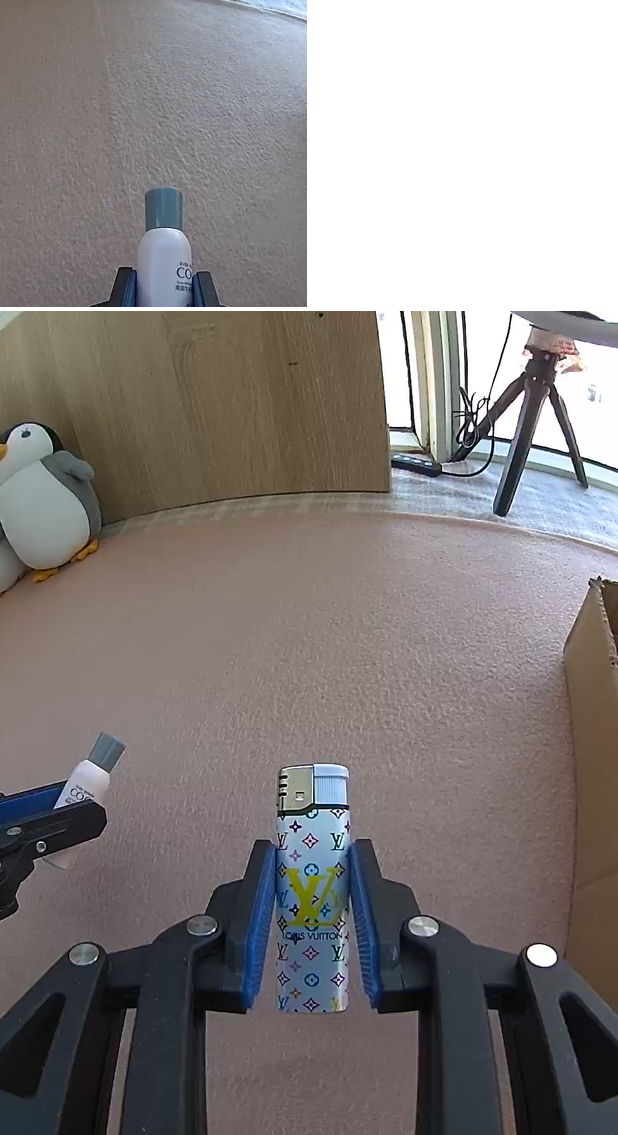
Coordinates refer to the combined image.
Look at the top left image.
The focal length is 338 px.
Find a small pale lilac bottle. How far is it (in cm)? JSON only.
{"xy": [164, 288], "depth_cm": 10.7}
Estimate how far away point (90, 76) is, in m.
0.233
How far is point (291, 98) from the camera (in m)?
0.291
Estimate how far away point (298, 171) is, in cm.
24.6
